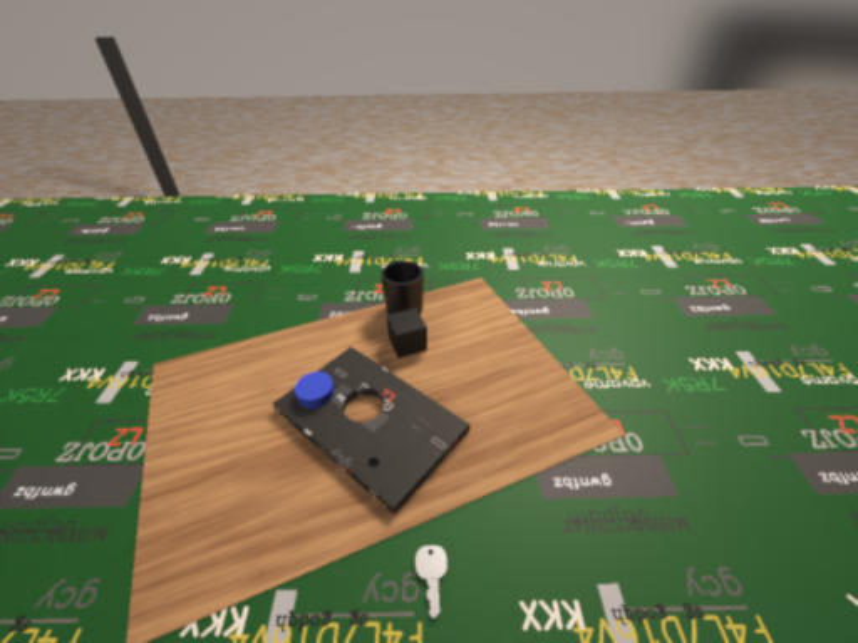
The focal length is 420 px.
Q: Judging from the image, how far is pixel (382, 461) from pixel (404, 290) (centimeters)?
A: Roughly 18.3 centimeters.
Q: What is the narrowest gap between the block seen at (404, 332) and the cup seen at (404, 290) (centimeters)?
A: Roughly 1.7 centimeters.
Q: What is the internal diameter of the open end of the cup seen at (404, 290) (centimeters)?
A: Roughly 4.1 centimeters.
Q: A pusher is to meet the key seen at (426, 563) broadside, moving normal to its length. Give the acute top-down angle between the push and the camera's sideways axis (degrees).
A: Roughly 2 deg.
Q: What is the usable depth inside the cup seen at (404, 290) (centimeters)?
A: Roughly 4.5 centimeters.
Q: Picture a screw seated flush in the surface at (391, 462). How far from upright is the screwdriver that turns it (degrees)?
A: Roughly 0 deg.
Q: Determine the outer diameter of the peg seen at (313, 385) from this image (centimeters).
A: Roughly 3.3 centimeters.
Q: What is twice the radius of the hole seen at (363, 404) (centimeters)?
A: Roughly 3.8 centimeters.
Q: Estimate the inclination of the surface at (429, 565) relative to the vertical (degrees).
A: Roughly 90 deg.
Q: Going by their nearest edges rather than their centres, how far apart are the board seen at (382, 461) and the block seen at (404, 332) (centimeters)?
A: Roughly 2.5 centimeters.
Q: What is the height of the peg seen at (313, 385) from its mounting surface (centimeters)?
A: Roughly 1.2 centimeters.
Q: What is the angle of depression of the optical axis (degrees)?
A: Roughly 41 deg.
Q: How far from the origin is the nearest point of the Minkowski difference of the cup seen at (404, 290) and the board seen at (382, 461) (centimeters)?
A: Roughly 6.6 centimeters.
